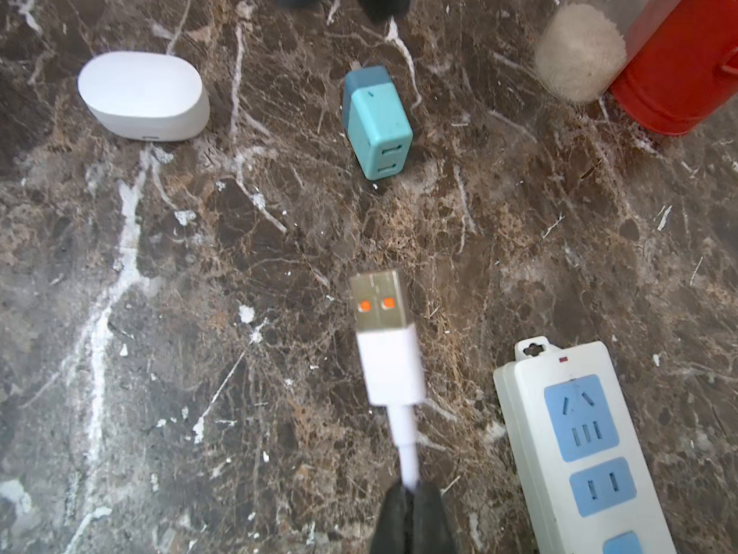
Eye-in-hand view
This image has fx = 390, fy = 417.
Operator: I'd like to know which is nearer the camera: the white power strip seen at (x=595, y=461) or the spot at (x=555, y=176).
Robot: white power strip seen at (x=595, y=461)
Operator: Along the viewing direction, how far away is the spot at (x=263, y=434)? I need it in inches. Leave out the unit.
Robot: 7.8
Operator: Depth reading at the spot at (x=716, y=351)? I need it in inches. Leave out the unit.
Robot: 9.4
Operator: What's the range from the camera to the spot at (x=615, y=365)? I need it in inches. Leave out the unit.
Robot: 9.0
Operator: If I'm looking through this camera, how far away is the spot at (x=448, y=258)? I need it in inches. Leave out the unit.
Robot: 9.4
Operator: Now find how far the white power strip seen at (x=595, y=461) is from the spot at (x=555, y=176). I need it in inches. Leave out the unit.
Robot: 7.0
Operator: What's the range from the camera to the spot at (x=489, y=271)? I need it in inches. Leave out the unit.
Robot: 9.4
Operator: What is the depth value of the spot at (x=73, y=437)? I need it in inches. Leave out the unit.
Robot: 7.6
